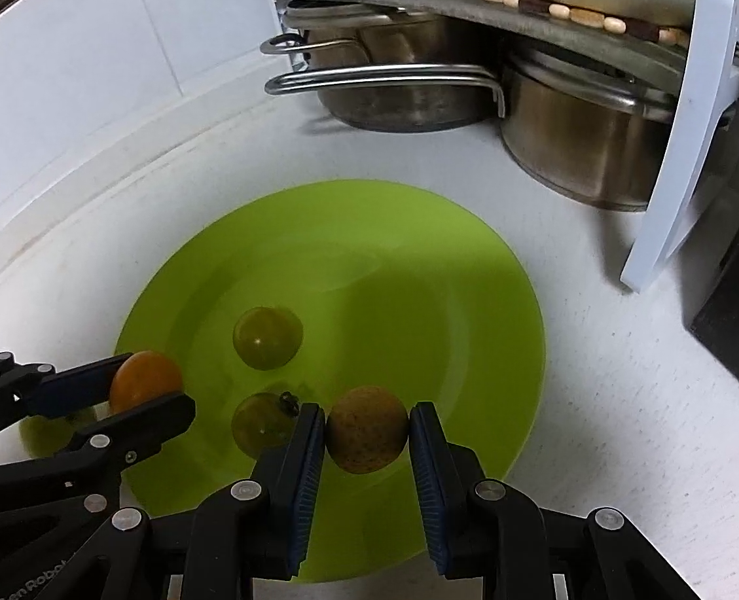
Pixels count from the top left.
### What's the range from the camera to the green plate seen at (459,274)?
Maybe 19.6 cm.

### How far away does the spot at pixel (377,213) sit from the point where this was shot?
23.1 cm or so.

### Which one is more in the foreground, the spot at pixel (315,80) or the spot at pixel (387,357)?
That would be the spot at pixel (387,357).

### Can you tell me which is farther away, the spot at pixel (410,224) or the rough-skinned orange fruit seen at (367,430)?
That would be the spot at pixel (410,224).

